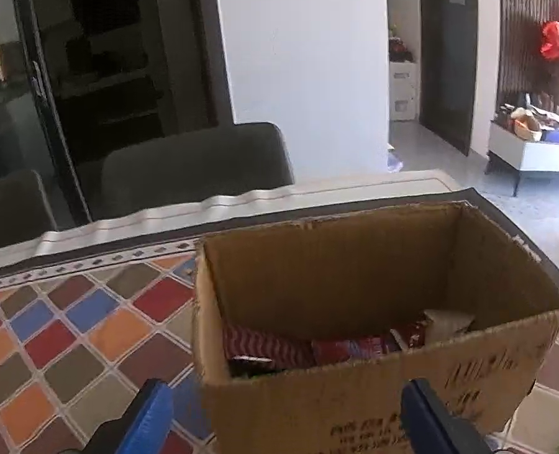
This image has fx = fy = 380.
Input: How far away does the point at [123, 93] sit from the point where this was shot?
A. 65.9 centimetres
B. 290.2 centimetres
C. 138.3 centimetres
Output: B
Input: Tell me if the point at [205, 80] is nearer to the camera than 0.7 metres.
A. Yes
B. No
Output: B
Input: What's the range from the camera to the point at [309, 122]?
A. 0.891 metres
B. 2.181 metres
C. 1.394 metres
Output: C
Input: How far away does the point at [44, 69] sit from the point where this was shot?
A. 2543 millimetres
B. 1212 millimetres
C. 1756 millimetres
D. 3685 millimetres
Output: B
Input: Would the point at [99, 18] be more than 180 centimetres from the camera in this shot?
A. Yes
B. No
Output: A
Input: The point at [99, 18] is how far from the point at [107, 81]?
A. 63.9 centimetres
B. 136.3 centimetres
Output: A
